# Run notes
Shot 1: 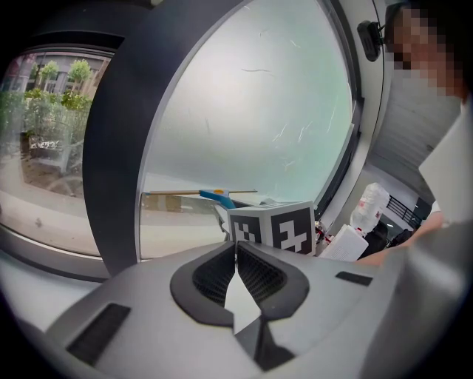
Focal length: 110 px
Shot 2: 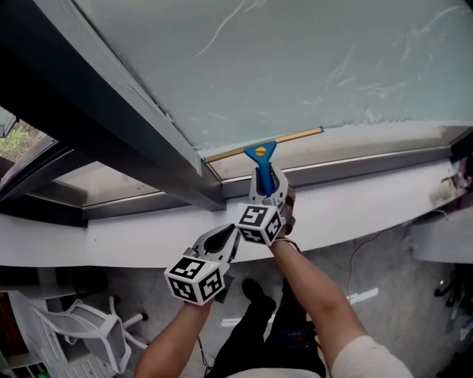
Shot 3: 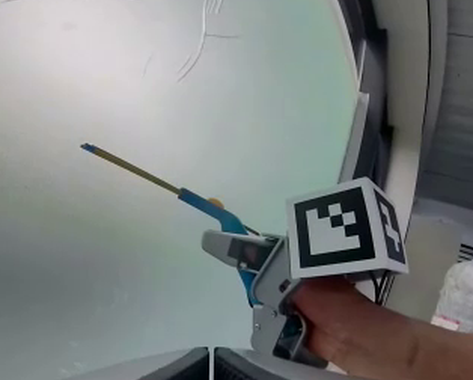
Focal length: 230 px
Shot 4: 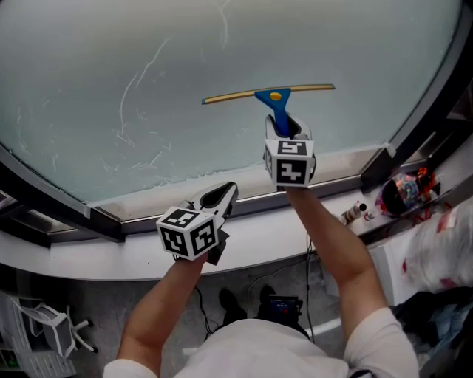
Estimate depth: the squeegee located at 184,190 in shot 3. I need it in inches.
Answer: Around 11.5 inches.
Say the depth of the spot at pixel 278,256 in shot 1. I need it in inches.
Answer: Around 2.8 inches.
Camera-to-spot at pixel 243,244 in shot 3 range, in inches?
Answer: Around 8.5 inches.
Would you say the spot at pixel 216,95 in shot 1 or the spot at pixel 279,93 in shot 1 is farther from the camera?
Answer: The spot at pixel 279,93 in shot 1.
